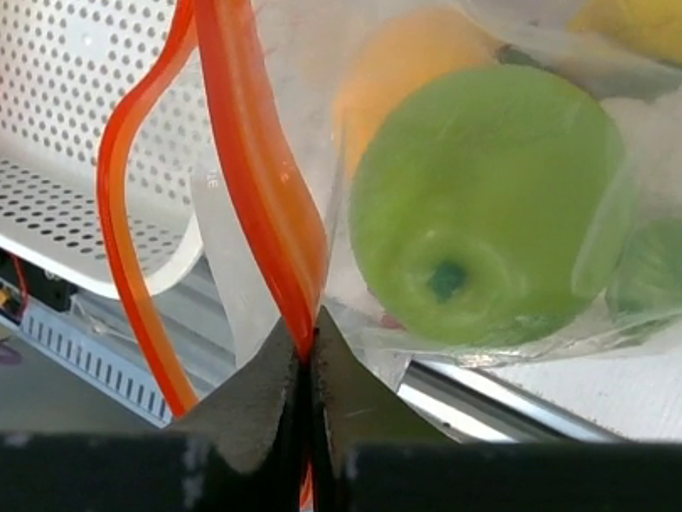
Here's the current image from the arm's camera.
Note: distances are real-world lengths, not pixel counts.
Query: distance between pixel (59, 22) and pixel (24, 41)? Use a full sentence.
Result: As the crow flies, pixel (59, 22) to pixel (24, 41) is 4.1 centimetres.
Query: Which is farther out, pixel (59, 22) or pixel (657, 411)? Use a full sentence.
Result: Given pixel (59, 22) and pixel (657, 411), the farther one from the lens is pixel (59, 22).
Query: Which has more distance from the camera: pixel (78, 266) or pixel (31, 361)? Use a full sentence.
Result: Between pixel (31, 361) and pixel (78, 266), the greater distance from the camera belongs to pixel (31, 361).
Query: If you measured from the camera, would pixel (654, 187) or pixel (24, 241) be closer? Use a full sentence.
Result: Between pixel (24, 241) and pixel (654, 187), the nearer to the camera turns out to be pixel (654, 187).
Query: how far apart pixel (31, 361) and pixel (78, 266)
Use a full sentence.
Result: The distance separating pixel (31, 361) and pixel (78, 266) is roughly 20.8 centimetres.
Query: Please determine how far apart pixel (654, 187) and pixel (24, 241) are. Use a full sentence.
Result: The estimated distance from pixel (24, 241) to pixel (654, 187) is 36.1 centimetres.
